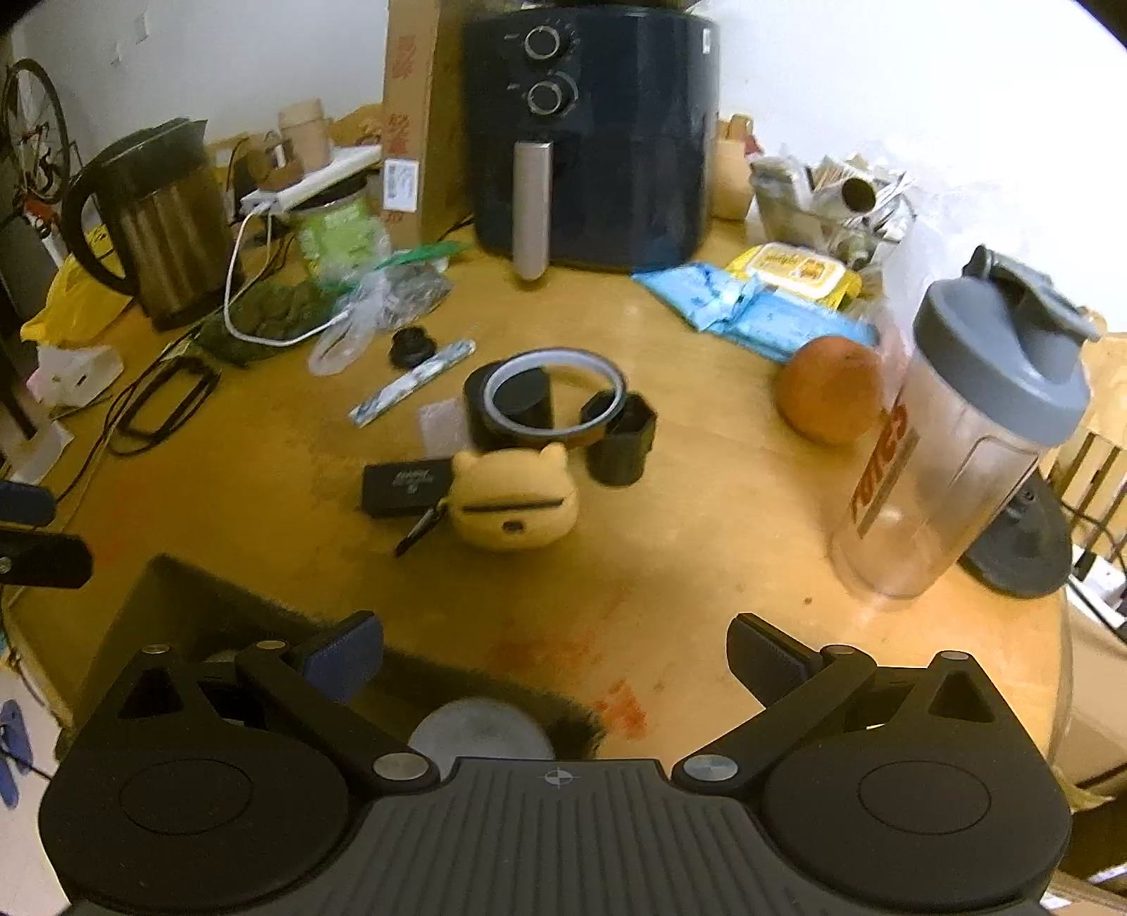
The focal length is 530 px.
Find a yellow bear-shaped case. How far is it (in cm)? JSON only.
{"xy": [514, 497], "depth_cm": 27.4}
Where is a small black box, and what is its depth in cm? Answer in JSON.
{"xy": [405, 487], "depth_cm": 31.3}
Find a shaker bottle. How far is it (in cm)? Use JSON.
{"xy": [995, 389], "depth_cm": 14.3}
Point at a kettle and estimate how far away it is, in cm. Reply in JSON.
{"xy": [154, 189], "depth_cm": 40.8}
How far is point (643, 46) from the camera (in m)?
0.33
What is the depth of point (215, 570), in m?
0.30
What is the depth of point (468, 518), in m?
0.28
